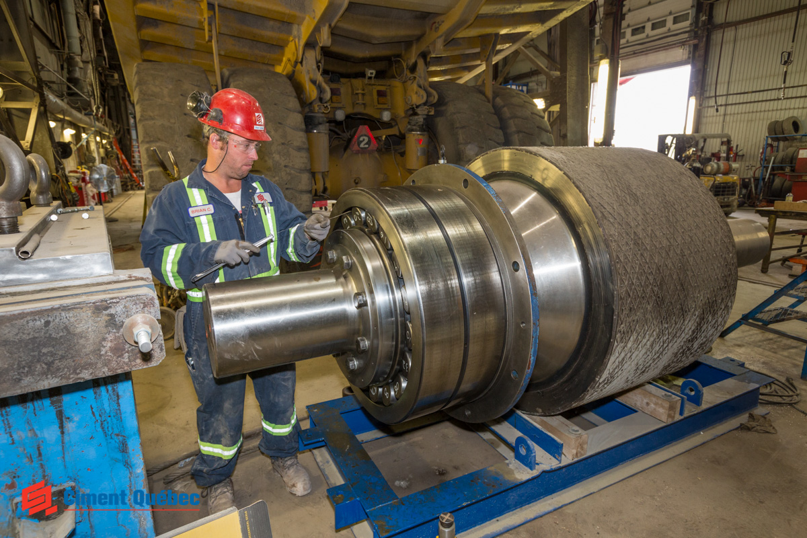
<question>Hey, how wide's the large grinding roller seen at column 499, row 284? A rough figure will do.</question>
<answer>0.9 metres</answer>
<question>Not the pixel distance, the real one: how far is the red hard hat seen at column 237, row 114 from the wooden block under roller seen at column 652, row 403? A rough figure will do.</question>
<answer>2.3 metres</answer>
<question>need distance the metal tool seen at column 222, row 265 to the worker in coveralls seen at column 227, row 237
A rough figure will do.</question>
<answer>0.3 metres</answer>
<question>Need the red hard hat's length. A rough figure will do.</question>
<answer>0.3 metres</answer>
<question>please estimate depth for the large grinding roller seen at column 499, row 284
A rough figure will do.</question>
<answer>2.0 metres</answer>
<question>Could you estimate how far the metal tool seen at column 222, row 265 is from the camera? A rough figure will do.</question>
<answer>2.1 metres</answer>
